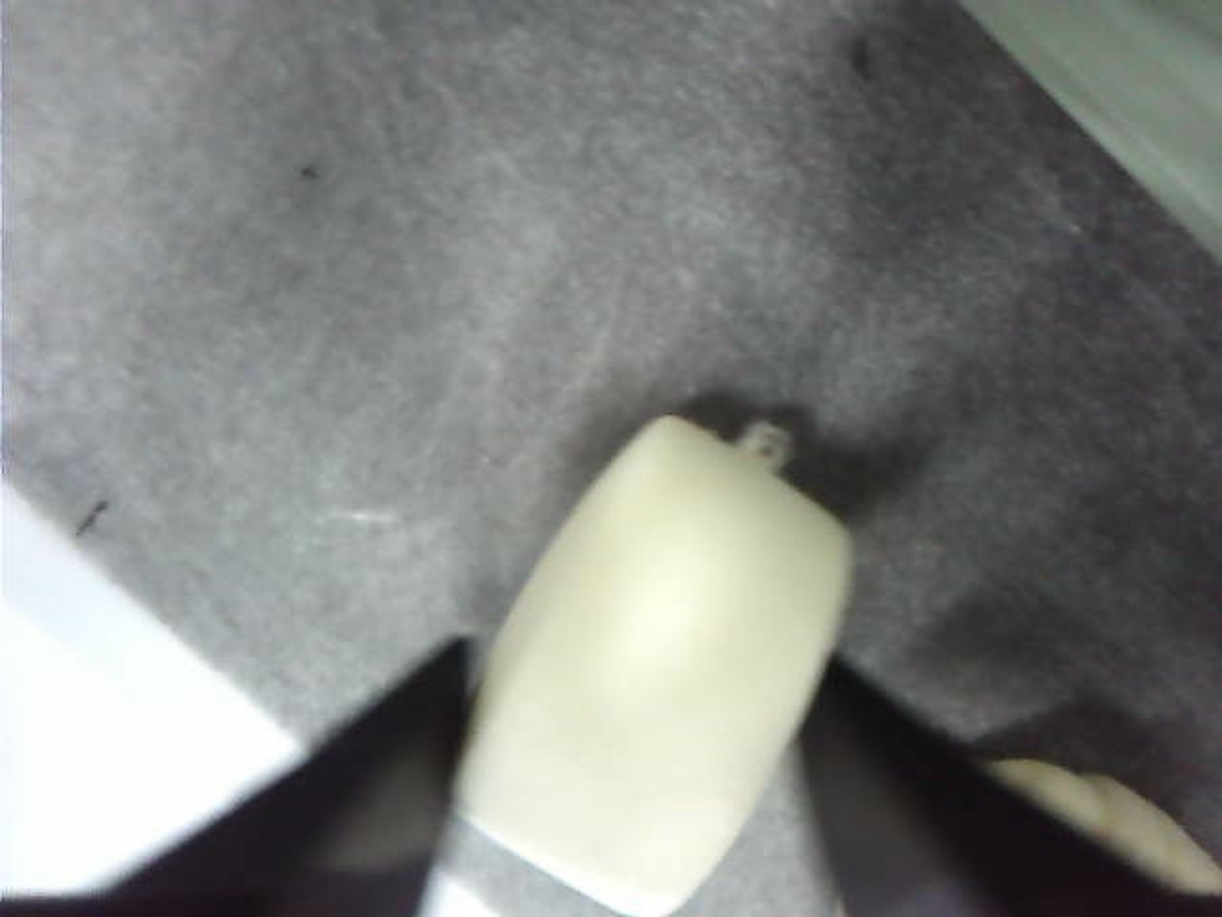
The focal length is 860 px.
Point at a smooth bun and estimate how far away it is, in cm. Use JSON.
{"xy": [661, 660], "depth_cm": 9.4}
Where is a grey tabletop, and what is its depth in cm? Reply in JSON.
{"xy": [382, 289], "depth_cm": 12.8}
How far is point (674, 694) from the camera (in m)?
0.095
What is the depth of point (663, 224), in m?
0.119
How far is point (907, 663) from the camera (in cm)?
12.8
